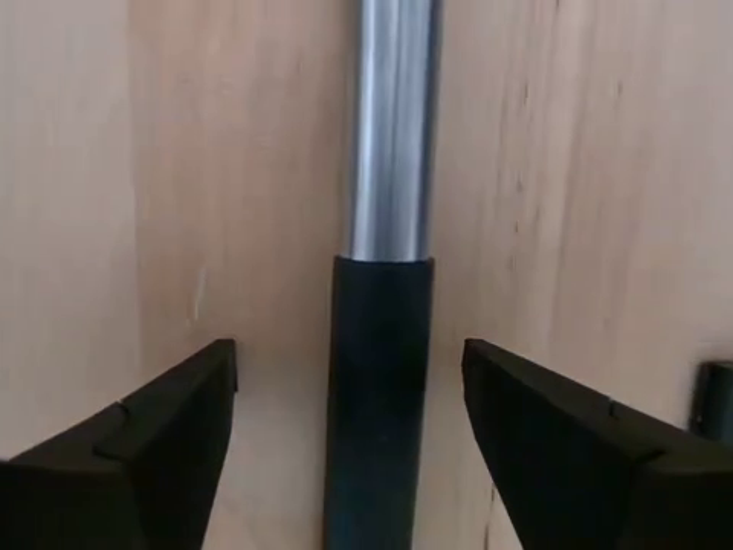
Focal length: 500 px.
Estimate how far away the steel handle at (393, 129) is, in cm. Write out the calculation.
Actual size: about 1.4 cm
Edges: (356, 128), (431, 132)
Size in pixels = sqrt((431 - 356)^2 + (132 - 128)^2) = 75 px
Depth = focal length * actual size / size in pixels = 500 * 1.4 / 75 = 9.3 cm
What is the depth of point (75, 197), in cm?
10.2
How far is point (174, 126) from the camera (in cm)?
10.2
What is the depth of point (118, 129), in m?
0.100
